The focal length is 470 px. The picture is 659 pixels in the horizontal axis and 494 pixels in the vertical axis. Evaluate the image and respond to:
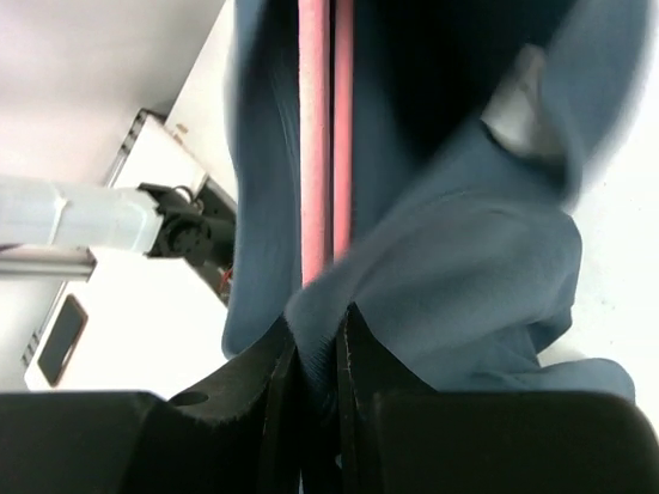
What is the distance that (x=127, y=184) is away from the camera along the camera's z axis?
0.82 meters

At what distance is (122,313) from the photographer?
2.620ft

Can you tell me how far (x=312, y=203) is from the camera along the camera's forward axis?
117 millimetres

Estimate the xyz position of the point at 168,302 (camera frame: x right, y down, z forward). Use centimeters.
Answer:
(-24.9, 8.5, 73.5)

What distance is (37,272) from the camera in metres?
0.79

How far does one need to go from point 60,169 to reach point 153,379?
390mm

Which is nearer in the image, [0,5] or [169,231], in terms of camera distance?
[169,231]

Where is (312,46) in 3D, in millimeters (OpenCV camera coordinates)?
(-4, -46, 108)

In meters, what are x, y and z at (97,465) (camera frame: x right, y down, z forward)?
(-0.015, 0.014, 0.031)

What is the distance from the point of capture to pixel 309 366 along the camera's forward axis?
9.7 centimetres

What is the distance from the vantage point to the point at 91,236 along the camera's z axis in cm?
47.1

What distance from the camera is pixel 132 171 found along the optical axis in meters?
0.81

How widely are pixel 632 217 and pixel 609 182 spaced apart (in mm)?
36

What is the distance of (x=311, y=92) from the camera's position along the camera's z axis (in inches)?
4.36

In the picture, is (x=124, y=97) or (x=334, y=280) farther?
(x=124, y=97)

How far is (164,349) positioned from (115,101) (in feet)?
1.36

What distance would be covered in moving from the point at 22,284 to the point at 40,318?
0.355 ft

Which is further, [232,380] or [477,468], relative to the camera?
[232,380]

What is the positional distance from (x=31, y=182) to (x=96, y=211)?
6.0 cm

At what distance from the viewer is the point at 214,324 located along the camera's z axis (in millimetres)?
673

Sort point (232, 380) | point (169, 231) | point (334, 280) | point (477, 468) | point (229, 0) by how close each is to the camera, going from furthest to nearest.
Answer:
1. point (229, 0)
2. point (169, 231)
3. point (334, 280)
4. point (232, 380)
5. point (477, 468)

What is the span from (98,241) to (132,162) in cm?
38.1

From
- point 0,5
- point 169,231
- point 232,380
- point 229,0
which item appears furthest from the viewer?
point 229,0
